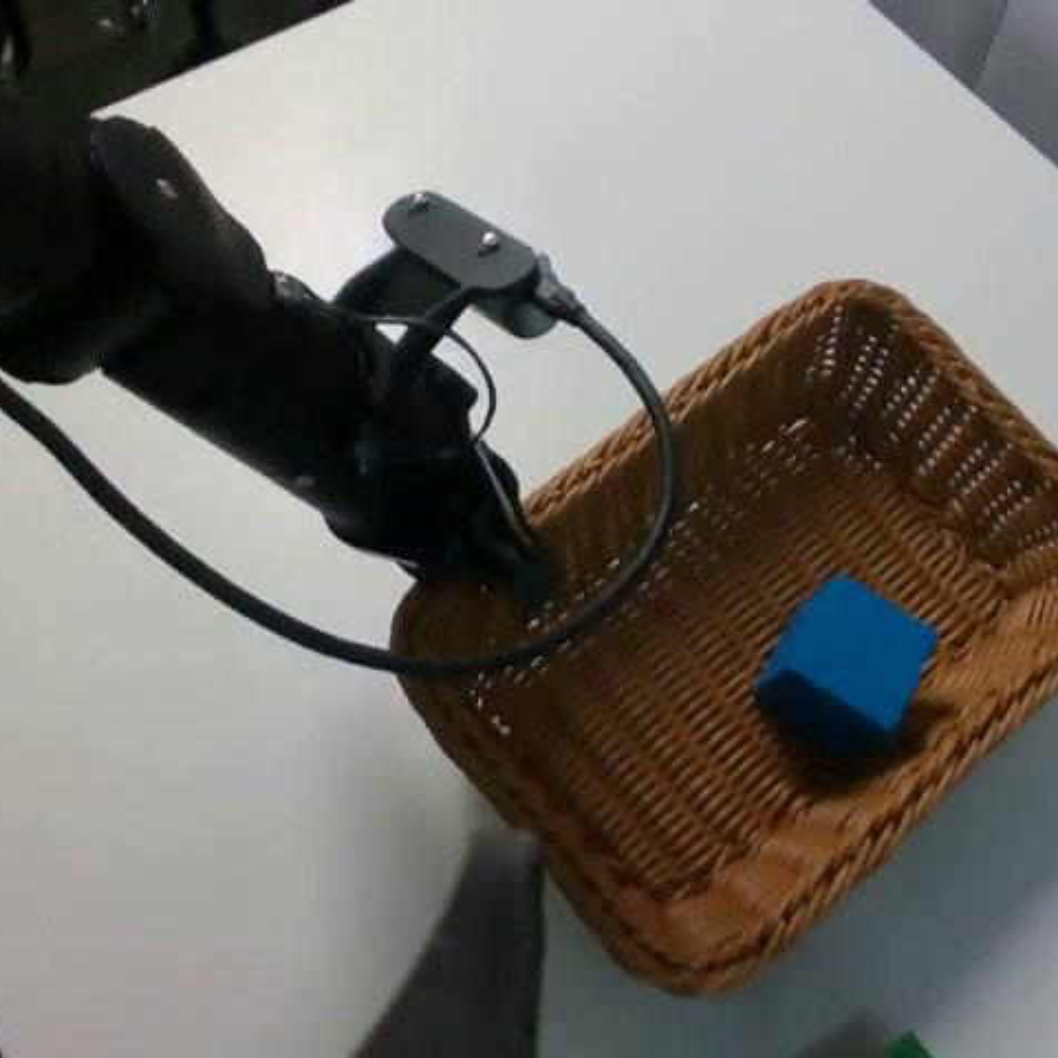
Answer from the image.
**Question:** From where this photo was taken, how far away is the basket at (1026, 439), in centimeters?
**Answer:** 60.4 centimeters

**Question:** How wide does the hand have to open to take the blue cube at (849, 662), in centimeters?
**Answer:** 6.0 centimeters

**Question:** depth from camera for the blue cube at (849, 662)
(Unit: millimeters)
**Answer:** 552 millimeters

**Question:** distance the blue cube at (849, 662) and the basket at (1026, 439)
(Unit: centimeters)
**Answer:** 14.3 centimeters

